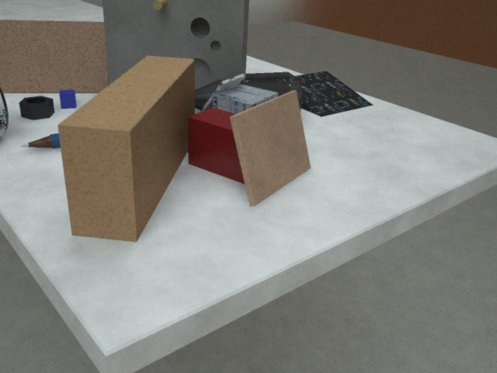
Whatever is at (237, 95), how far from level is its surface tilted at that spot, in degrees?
0
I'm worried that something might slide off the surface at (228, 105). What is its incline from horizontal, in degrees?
90
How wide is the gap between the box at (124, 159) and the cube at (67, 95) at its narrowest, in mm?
154
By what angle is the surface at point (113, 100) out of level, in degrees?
0
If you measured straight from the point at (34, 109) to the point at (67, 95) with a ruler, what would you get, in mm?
59
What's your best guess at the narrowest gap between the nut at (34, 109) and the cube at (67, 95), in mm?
16
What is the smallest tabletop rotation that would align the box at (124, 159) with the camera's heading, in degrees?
5
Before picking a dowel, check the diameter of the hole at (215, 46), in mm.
15
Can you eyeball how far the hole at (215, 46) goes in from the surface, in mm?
9
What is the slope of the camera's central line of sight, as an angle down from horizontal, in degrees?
27
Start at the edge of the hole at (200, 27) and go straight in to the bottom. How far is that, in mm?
25
